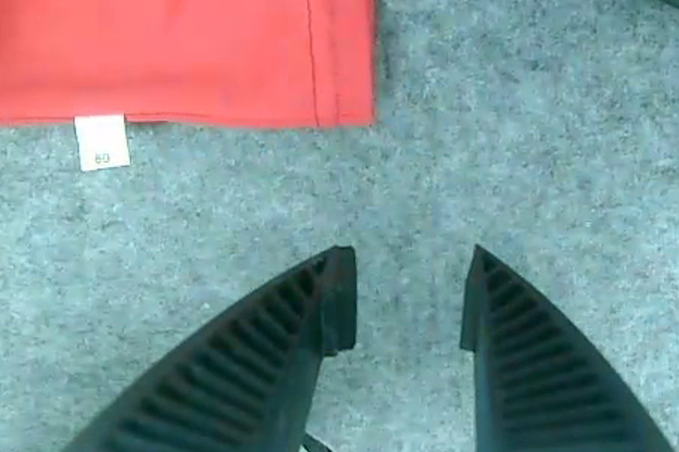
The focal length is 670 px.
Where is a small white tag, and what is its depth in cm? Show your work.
Location: (100, 139)
Opposite edges: (98, 117), (105, 169)
Size in pixels = sqrt((105 - 98)^2 + (169 - 117)^2) = 52 px
True size ≈ 1.7 cm
Depth = focal length * true size / size in pixels = 670 * 1.7 / 52 = 21.9 cm
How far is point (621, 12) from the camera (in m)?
0.215
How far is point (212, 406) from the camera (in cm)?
8.8
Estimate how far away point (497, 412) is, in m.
0.088
